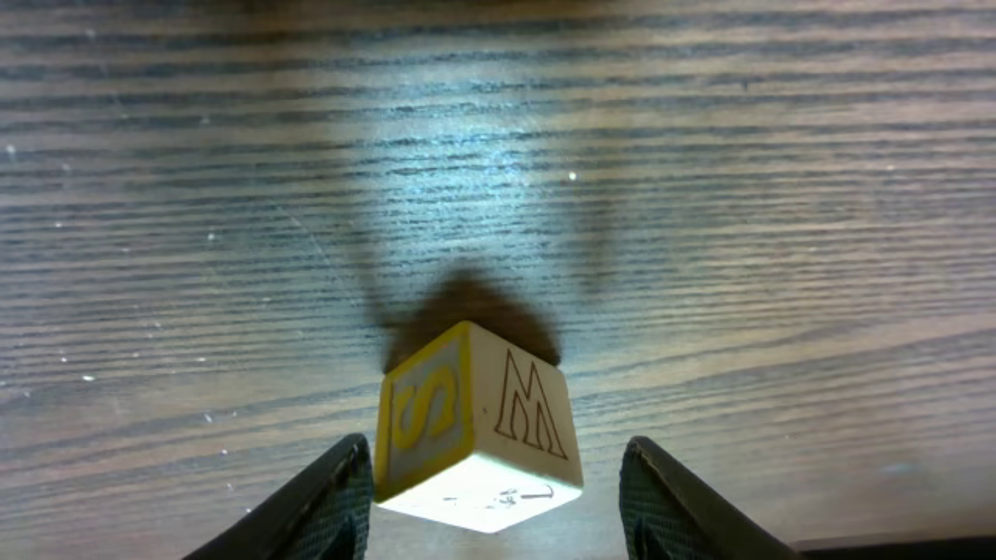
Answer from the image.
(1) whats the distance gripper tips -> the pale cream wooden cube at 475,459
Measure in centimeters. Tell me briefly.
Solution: The distance from the fingertips to the pale cream wooden cube at 475,459 is 1.2 centimeters.
